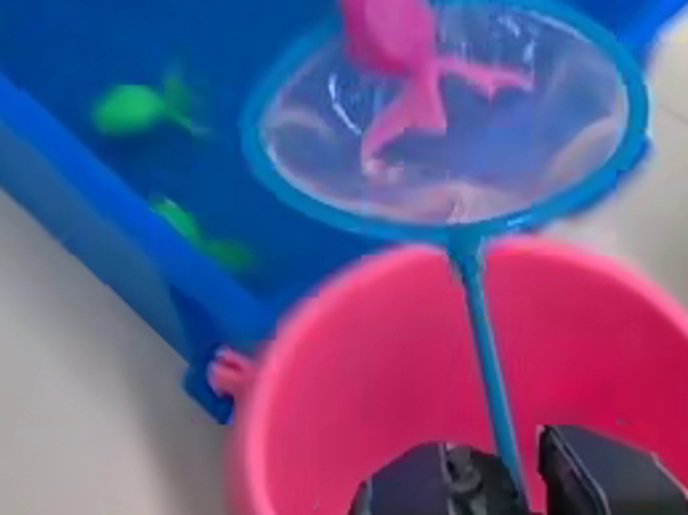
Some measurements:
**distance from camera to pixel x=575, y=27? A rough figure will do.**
21cm

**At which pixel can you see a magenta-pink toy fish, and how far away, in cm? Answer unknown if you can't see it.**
x=389, y=25, 20cm

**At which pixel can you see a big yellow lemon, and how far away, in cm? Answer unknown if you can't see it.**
unknown

